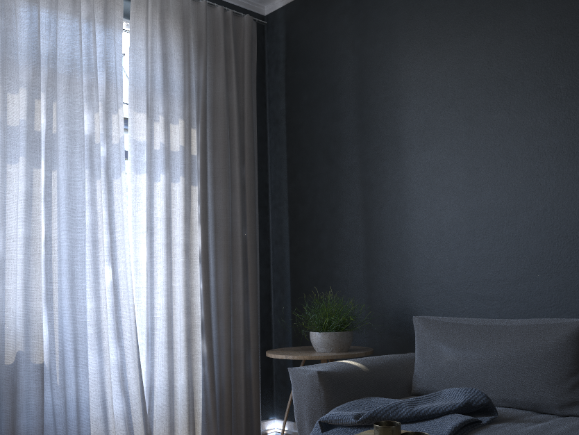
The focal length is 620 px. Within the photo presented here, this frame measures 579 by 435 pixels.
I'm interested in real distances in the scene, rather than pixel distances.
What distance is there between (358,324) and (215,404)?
996 millimetres

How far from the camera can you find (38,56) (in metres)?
3.13

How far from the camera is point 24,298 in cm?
298

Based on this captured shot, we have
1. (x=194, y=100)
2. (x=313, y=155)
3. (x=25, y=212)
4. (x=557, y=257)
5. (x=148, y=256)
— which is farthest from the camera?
(x=313, y=155)

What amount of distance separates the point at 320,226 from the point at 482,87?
1.34 m

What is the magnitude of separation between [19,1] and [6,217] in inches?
43.7

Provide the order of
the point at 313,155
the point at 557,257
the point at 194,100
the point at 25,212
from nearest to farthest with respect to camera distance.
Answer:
the point at 557,257 → the point at 25,212 → the point at 194,100 → the point at 313,155

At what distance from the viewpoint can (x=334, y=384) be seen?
2.70 m

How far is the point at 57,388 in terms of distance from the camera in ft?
9.80

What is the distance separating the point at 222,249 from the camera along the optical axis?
379cm

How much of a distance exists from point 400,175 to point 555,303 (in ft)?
3.67

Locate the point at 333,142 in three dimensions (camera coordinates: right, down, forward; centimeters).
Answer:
(28, -48, 394)

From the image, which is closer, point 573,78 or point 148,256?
point 573,78

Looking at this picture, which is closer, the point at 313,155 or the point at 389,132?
the point at 389,132

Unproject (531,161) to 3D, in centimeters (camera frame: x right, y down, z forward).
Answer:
(116, -27, 296)

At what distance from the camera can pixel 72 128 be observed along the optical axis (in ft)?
10.6

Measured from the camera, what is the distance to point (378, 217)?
363cm

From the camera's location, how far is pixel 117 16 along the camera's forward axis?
3.51 meters

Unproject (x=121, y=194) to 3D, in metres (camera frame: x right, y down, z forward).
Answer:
(-0.92, -0.13, 3.37)

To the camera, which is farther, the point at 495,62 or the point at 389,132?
the point at 389,132

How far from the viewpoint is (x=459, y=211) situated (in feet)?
10.6

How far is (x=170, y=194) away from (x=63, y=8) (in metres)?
1.13

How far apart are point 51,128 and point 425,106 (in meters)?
1.99
